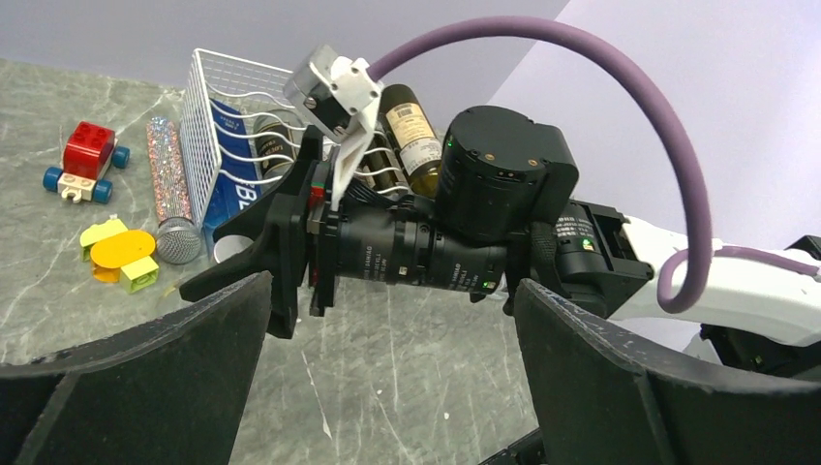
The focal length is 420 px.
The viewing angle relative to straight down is 51 deg.
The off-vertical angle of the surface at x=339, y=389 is 90 deg.
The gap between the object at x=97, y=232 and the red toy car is 4.1 centimeters.
